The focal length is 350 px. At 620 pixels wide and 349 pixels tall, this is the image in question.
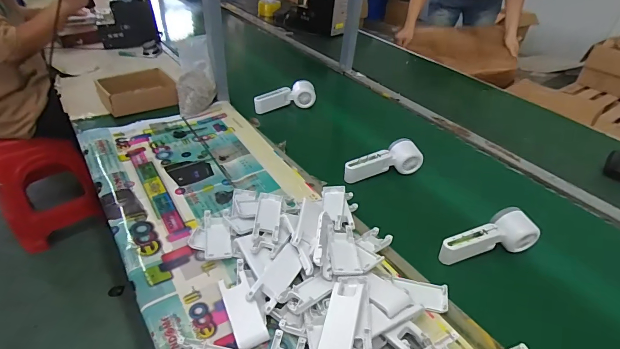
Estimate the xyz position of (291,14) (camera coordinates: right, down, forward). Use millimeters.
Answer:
(-76, -633, 1407)

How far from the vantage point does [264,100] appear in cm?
89.0

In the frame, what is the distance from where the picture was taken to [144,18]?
1.173m

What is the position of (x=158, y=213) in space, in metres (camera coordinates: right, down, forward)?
(-0.255, 0.066, 0.588)

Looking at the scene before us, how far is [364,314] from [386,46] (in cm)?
107.1

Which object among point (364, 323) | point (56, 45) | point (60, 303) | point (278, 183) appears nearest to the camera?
point (364, 323)

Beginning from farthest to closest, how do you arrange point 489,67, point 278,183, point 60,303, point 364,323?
point 489,67 > point 60,303 > point 278,183 > point 364,323

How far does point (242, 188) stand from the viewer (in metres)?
0.646

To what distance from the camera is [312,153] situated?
1.058 metres

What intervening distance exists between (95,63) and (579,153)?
134.5 cm

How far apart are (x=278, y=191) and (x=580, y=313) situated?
0.540 meters

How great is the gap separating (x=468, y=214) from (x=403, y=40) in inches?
55.10

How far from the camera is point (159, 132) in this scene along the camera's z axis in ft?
2.573

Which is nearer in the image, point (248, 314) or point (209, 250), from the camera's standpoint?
point (248, 314)

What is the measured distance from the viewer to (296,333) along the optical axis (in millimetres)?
422

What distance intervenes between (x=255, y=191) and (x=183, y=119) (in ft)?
1.083

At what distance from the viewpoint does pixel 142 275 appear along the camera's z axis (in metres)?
0.493

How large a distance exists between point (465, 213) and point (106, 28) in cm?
120.6

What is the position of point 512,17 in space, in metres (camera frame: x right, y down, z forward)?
(0.998, -0.774, 1.760)

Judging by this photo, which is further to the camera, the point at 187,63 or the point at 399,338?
the point at 187,63

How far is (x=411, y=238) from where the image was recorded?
2.294ft

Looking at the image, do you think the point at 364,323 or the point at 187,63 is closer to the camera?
the point at 364,323

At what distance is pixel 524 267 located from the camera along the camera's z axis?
2.019 ft
